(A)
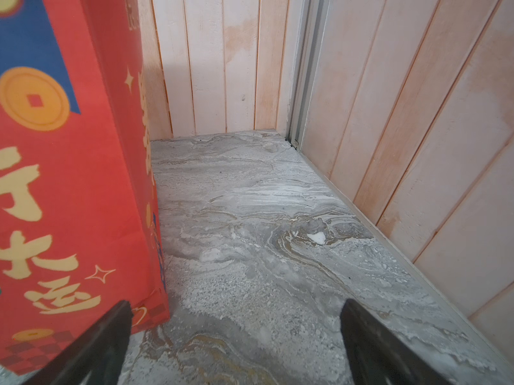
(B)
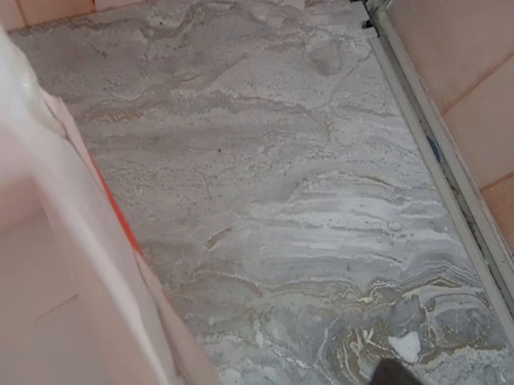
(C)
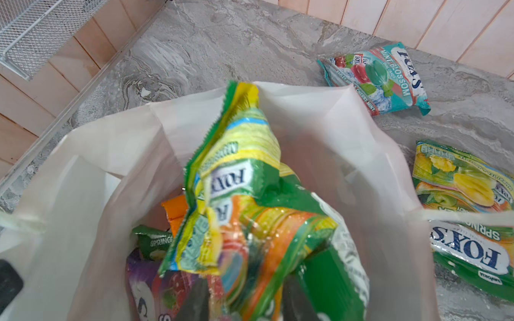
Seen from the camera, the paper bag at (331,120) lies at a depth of 160mm.
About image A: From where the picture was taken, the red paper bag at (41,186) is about 82mm away.
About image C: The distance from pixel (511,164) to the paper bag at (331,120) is 400mm.
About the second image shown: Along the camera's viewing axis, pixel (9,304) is 336mm out.
